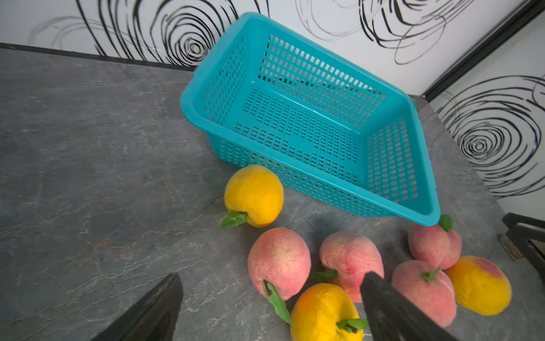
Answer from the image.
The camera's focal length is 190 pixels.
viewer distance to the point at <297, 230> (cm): 29
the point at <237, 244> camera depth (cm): 26
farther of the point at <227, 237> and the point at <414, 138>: point at <414, 138>
